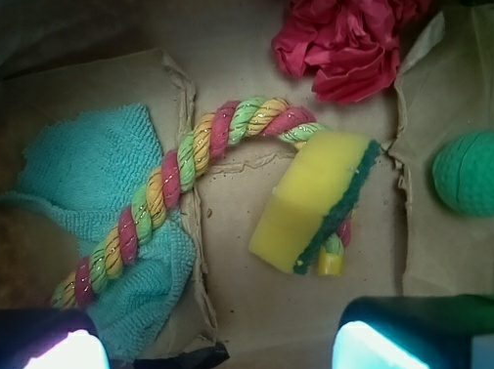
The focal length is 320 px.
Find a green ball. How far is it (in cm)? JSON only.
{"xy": [482, 173], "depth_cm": 12.8}
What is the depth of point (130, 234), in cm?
14.7
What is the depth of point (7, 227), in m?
0.162
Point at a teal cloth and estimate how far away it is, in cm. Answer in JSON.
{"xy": [108, 226], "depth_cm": 15.9}
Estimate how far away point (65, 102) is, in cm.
15.9
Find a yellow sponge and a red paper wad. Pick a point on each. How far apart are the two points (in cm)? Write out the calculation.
Yellow sponge: at (314, 202), depth: about 11.6 cm
Red paper wad: at (345, 30), depth: about 12.1 cm
Difference across the image: about 6.9 cm
Depth difference = 12.1 - 11.6 = 0.5 cm
Distance = sqrt(difference across the image^2 + depth difference^2) = sqrt(6.9^2 + 0.5^2) = 6.9 cm
